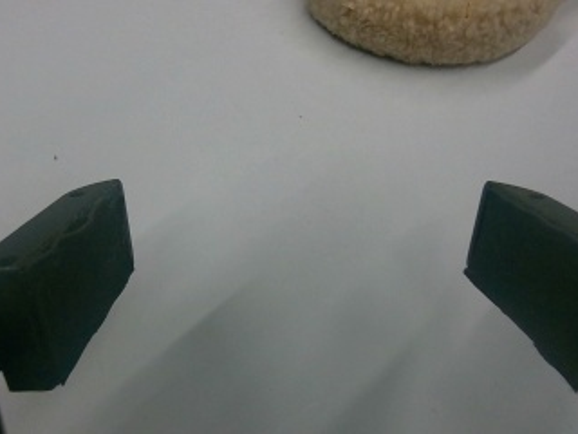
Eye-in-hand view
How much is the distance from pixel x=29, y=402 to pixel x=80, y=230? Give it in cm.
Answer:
Approximately 6.8 cm.
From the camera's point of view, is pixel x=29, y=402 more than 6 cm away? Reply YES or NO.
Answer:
YES
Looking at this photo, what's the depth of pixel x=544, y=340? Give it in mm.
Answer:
It's 74 mm away.
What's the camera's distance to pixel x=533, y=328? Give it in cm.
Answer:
It's about 7.6 cm away.
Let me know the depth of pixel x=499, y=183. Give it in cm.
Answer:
The depth is 8.7 cm.
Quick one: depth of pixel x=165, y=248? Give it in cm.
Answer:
13.2 cm.
